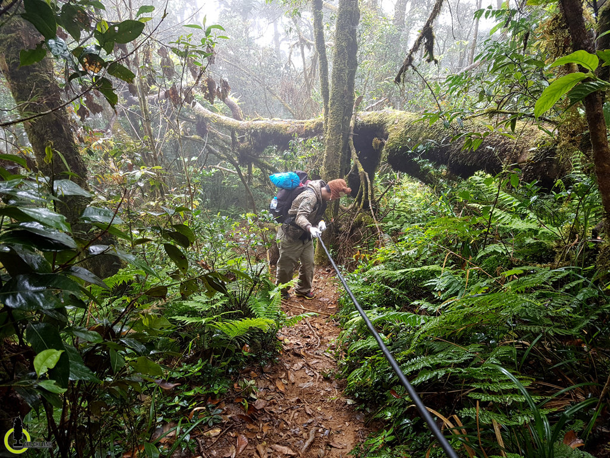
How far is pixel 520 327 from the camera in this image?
1.83 m

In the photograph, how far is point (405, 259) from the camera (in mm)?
4066

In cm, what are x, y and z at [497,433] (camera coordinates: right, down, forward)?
(101, 107, 149)

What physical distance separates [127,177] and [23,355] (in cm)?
440

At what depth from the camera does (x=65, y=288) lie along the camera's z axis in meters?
0.83

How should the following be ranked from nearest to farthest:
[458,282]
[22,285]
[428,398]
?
[22,285], [428,398], [458,282]

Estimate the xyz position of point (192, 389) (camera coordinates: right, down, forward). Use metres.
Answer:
(-0.96, 1.36, 2.42)

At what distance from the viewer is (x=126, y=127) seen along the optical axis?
41.1 feet

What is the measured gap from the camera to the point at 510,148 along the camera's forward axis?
4.25 metres

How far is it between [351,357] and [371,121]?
5.87 meters

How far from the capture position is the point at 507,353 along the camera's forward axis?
72.6 inches

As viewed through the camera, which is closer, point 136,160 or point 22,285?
point 22,285

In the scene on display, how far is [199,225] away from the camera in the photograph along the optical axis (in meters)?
4.27

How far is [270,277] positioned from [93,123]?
1126 centimetres

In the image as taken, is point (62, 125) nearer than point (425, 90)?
Yes

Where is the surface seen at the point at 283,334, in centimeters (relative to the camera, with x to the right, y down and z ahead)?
(-28, 141, 381)

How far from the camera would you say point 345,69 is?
7.03 m

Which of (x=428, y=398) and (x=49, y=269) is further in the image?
(x=428, y=398)

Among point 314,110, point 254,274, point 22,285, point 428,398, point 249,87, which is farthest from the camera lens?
point 249,87

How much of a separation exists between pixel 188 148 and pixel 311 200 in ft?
38.0

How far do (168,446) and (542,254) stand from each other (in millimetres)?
3598

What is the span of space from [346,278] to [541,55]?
11.7 feet

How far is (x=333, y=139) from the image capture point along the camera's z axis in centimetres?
710
